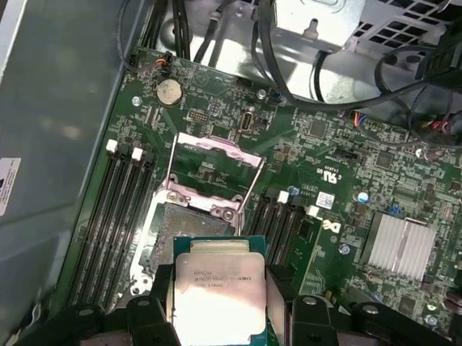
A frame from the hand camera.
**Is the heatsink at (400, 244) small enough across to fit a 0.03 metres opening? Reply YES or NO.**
NO

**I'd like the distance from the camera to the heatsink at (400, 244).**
It's roughly 244 millimetres from the lens.

